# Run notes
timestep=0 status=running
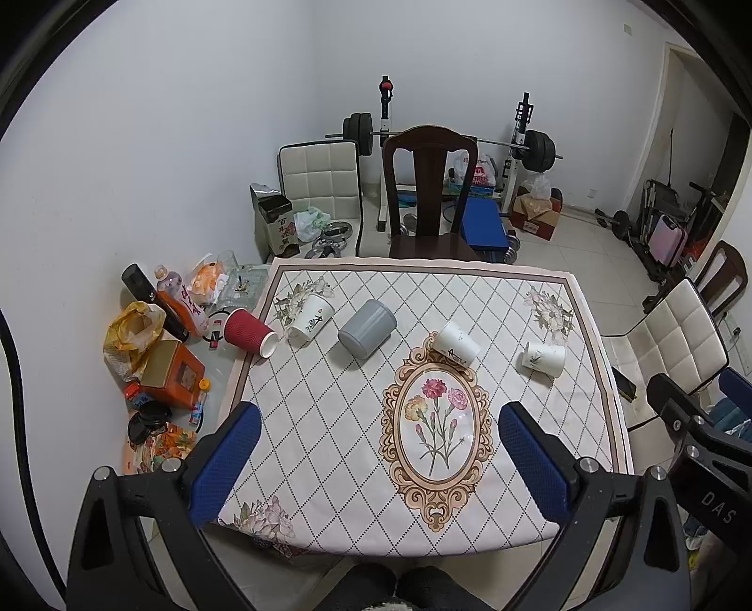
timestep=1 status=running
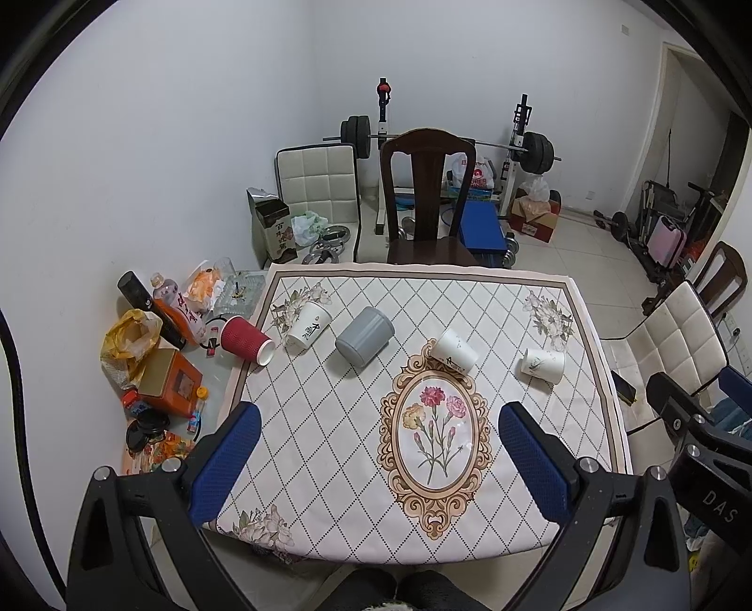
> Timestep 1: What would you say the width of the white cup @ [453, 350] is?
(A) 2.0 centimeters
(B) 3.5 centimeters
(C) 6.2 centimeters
(C) 6.2 centimeters
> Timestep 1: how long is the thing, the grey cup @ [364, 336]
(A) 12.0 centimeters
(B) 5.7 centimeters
(A) 12.0 centimeters
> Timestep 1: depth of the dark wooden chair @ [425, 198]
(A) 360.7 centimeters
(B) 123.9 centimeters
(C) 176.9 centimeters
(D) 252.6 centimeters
(B) 123.9 centimeters
